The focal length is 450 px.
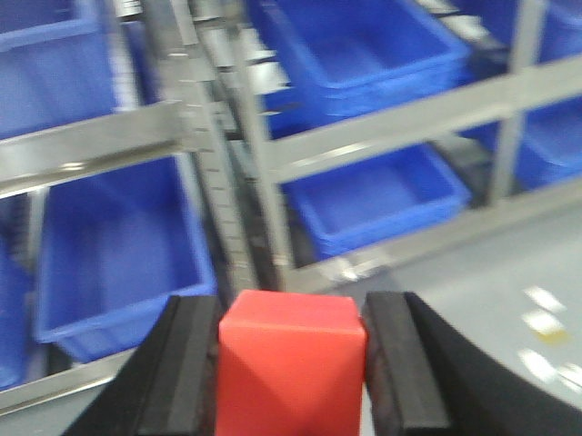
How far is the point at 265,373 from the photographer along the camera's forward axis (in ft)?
0.343

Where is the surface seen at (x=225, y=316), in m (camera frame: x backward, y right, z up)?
(-0.107, -0.015, -0.027)

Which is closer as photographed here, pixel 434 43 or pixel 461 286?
pixel 434 43

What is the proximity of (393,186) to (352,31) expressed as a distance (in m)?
0.455

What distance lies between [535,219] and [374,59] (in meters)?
0.732

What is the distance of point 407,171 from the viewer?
55.04 inches

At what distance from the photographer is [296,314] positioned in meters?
0.109

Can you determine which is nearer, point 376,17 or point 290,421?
point 290,421

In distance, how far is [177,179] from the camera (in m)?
1.304

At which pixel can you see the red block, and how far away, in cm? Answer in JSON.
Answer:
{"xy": [292, 362], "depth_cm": 10.4}

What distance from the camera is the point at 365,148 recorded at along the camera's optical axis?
3.192ft

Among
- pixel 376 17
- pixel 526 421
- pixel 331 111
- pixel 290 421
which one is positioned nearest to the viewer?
pixel 526 421

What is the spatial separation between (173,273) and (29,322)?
0.347 metres

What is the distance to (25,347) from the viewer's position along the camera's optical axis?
42.01 inches

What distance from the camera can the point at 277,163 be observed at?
0.922 metres

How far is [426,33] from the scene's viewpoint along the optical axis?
102.0 cm

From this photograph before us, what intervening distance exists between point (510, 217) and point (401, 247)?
1.175ft

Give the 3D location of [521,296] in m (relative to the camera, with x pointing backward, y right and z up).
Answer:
(-1.226, 0.622, -0.251)
